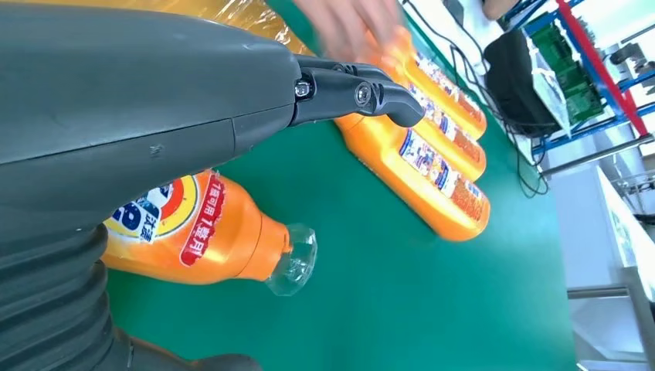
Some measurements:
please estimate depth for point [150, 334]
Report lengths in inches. 9.1
